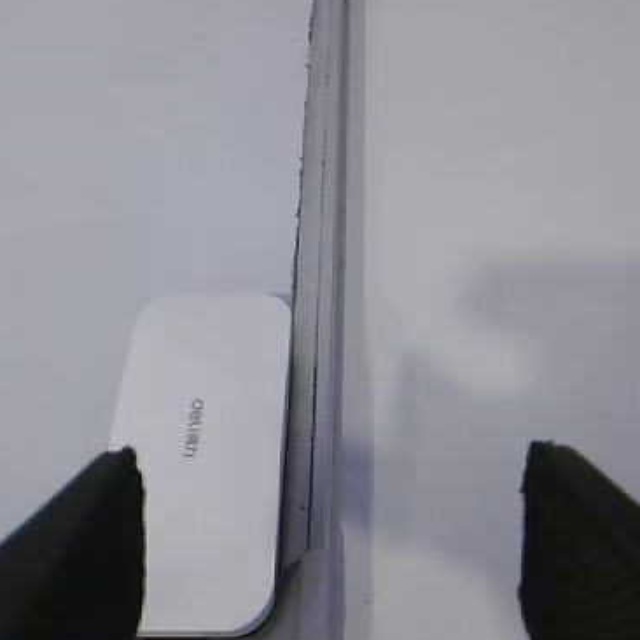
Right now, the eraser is 19 cm from the gripper tips.
